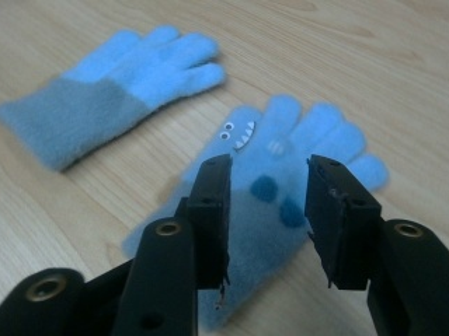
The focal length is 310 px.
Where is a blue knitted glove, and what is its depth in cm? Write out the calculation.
Pixel: (142, 72)
Opposite edges: (19, 139), (206, 37)
Span in pixels = sqrt((206 - 19)^2 + (139 - 37)^2) = 213 px
Actual span: about 12.8 cm
Depth = focal length * actual span / span in pixels = 310 * 12.8 / 213 = 18.6 cm
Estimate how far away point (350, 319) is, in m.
0.131
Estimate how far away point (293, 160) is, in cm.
16.3
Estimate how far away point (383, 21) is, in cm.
23.1
